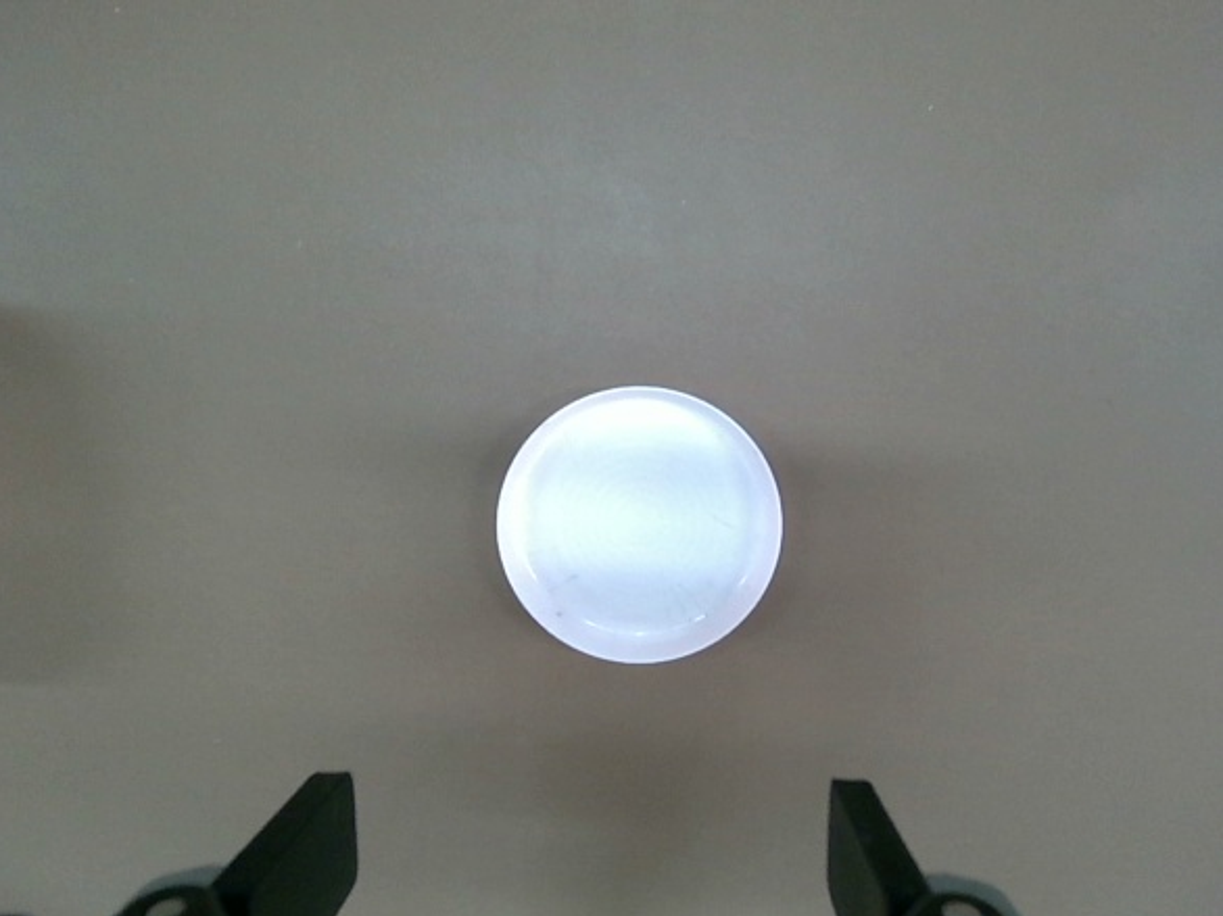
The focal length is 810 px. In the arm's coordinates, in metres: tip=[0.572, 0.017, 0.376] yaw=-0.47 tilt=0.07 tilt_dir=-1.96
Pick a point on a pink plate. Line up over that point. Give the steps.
Pink plate: at (641, 524)
Where the gripper would land: (626, 487)
Error right in the image ≈ 0.010 m
Error up in the image ≈ -0.025 m
Image right, in the arm's axes = (cos(yaw), sin(yaw)) = (cos(-0.47), sin(-0.47)) = (0.892, -0.453)
Image up, in the arm's axes = (-sin(yaw), cos(yaw)) = (0.453, 0.892)
Move = error right * image right + error up * image up = 0.010 * (0.892, -0.453) + (-0.025) * (0.453, 0.892) = (-0.002, -0.027) m
Goal = tip + move = (0.572, 0.017) + (-0.002, -0.027) = (0.570, -0.010) m
Length of the move = sqrt((-0.002)^2 + (-0.027)^2) = 0.027 m
Lined up to begin with (within 0.02 m)? 0.027 >= 0.02, so no
